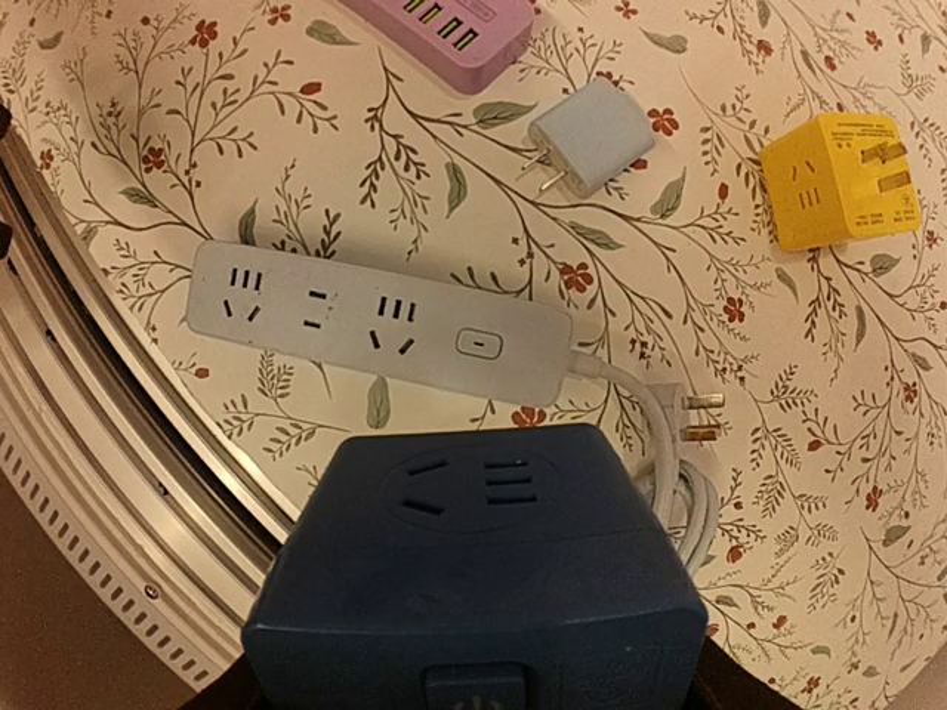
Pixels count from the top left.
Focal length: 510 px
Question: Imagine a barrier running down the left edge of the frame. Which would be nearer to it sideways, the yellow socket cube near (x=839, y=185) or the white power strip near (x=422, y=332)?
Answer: The white power strip

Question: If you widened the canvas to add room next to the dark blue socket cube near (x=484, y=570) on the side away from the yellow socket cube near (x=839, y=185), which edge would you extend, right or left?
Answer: Left

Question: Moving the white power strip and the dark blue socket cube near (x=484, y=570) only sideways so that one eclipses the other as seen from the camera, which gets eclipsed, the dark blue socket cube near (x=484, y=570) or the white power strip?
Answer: The white power strip

